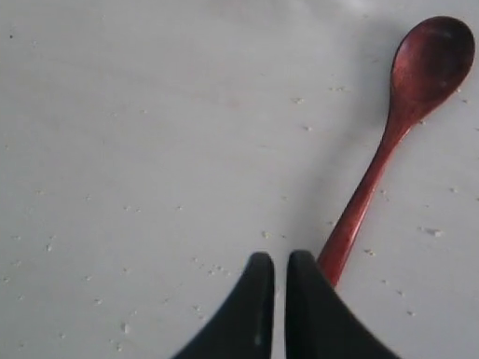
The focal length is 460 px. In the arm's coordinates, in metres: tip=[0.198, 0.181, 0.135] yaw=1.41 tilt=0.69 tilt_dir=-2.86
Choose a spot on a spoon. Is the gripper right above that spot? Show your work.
Spoon: pixel (434, 56)
Spot straight below the gripper: (362, 284)
Gap right in the image ≈ 0.046 m
Gap up in the image ≈ 0.130 m
Image right, in the arm's axes = (cos(yaw), sin(yaw)) = (cos(1.41), sin(1.41)) = (0.160, 0.987)
Image up, in the arm's axes = (-sin(yaw), cos(yaw)) = (-0.987, 0.160)
Move = gap right × image right + gap up × image up = 0.046 × (0.160, 0.987) + 0.130 × (-0.987, 0.160) = (-0.121, 0.066) m
Goal = tip + move = (0.198, 0.181) + (-0.121, 0.066) = (0.077, 0.247) m
Distance to move = √((-0.121)² + 0.066²) = 0.138 m
Lined up (within 0.02 m)? 0.138 ≥ 0.02, so no
